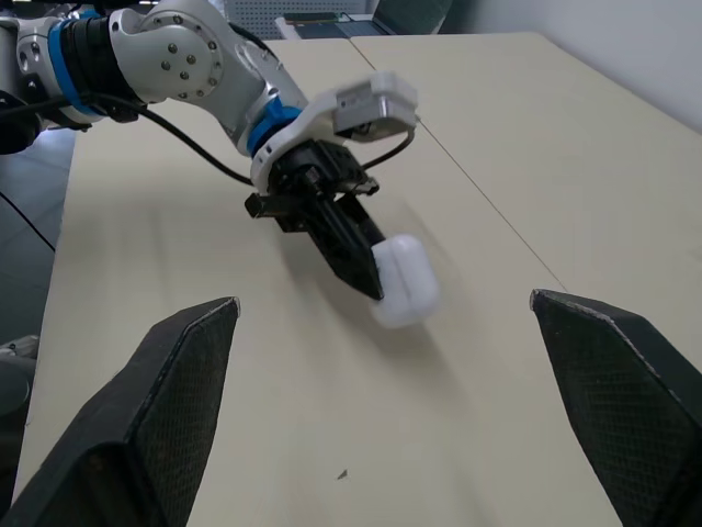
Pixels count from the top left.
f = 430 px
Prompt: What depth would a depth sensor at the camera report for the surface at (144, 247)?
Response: Approx. 343 mm

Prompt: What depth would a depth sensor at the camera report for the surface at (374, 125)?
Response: Approx. 250 mm

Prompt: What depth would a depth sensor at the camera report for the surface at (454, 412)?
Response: Approx. 268 mm

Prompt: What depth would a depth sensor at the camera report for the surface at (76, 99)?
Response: Approx. 270 mm

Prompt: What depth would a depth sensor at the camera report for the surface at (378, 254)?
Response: Approx. 260 mm

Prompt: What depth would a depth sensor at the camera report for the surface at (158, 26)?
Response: Approx. 254 mm

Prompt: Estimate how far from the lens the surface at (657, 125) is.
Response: Approx. 613 mm

